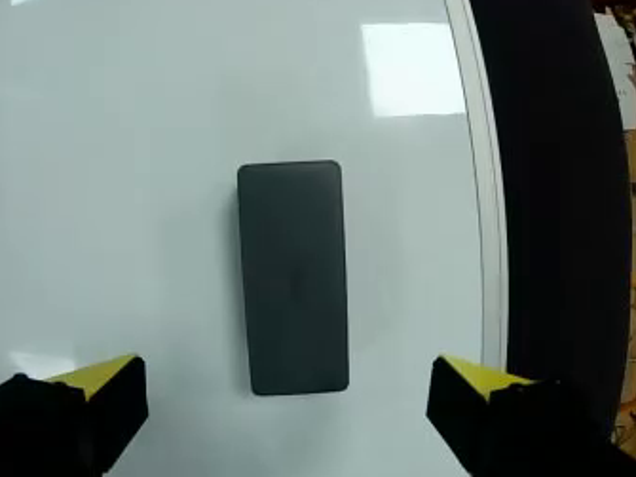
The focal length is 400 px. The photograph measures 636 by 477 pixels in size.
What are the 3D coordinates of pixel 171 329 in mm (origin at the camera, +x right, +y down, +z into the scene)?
(-83, 53, 215)

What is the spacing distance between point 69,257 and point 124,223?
4.5cm

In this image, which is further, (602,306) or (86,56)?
(602,306)

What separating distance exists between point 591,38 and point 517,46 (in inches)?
3.16

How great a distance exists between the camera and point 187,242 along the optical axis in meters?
0.21

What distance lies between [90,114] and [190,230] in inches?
3.86

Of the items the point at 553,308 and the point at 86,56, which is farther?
the point at 553,308

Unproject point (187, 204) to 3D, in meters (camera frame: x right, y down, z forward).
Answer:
(-0.072, -0.019, 0.212)

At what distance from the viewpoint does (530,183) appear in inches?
8.75

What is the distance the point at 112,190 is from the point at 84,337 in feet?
0.31

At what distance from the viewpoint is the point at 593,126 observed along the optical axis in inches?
8.83

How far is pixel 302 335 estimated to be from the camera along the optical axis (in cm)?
17.8

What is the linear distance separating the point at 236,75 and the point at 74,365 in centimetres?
20.8

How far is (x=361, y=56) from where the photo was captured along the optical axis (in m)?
0.21

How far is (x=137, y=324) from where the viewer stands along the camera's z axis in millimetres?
214

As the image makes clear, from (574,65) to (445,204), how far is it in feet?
0.49

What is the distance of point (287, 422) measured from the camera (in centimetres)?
22.1

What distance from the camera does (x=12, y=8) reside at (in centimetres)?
19.8

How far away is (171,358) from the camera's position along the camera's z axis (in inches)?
8.50

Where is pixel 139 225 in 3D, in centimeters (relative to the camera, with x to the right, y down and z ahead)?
(-10.1, -0.7, 21.1)
